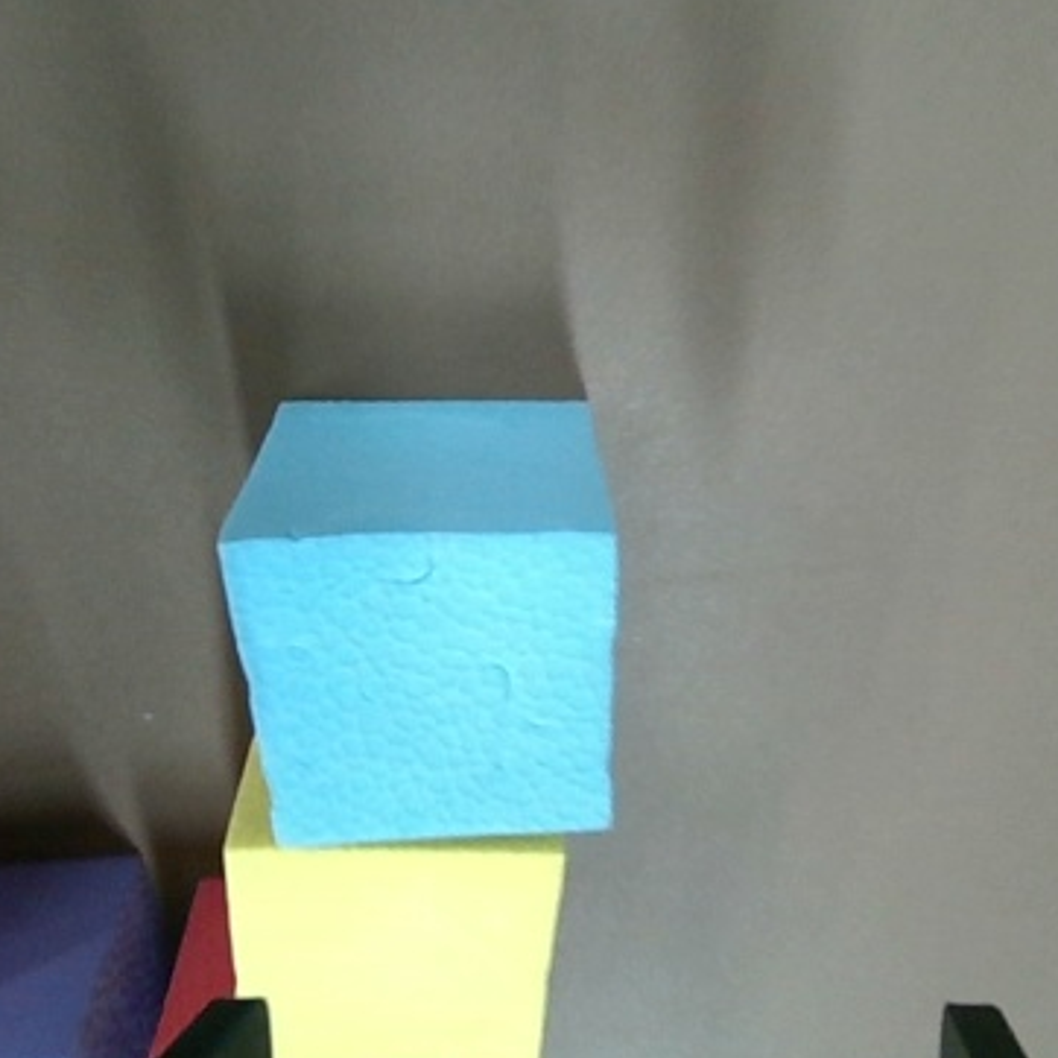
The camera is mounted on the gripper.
What's the camera's distance to the yellow block at (398, 960)? Roughly is fine.
216 millimetres

How long is the light blue block at (419, 550) please? Roughly is fine.
80 millimetres

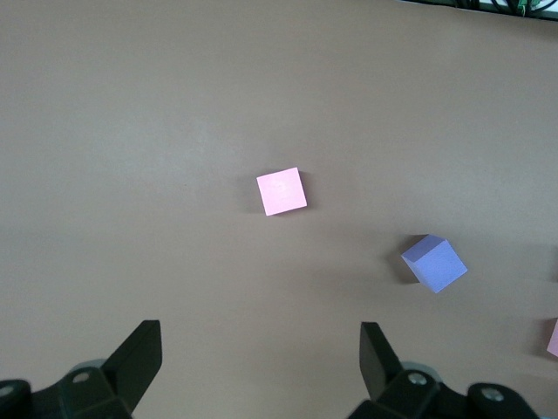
What's the camera's distance to the pink cube at (282, 191)? Roughly is fine.
509 millimetres

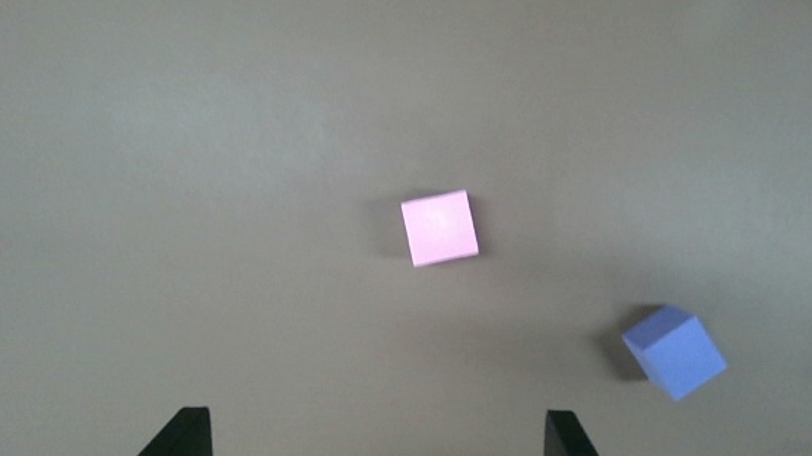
What's the camera's distance to the purple cube at (673, 347)? Roughly is fine.
543 millimetres

